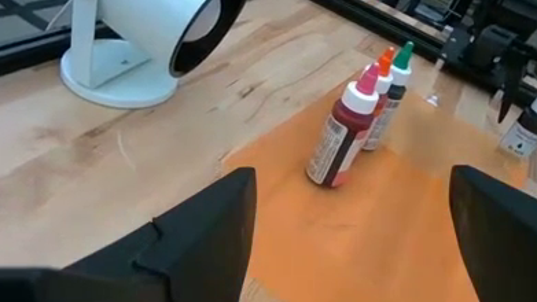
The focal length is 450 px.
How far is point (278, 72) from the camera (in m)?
0.559
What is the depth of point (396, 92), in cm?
43.6
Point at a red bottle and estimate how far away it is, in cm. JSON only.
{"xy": [348, 122], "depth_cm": 37.0}
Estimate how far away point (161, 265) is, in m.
0.061
